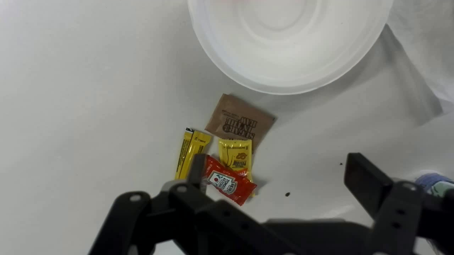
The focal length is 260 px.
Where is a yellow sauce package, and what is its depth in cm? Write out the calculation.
Pixel: (236, 152)
Opposite edges: (219, 160), (251, 159)
Size in pixels = √((251 - 219)² + (160 - 159)²) = 32 px
Real size ≈ 3.7 cm
Depth = focal length · real size / size in pixels = 260 · 3.7 / 32 = 30.1 cm
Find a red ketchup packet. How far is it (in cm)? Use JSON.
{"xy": [230, 182], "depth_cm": 30.7}
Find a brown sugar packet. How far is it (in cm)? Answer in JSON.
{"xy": [241, 118], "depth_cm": 28.7}
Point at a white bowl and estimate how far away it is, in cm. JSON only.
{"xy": [283, 60], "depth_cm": 25.2}
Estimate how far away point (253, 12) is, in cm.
24.8
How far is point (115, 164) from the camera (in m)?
0.315
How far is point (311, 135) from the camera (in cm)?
29.6
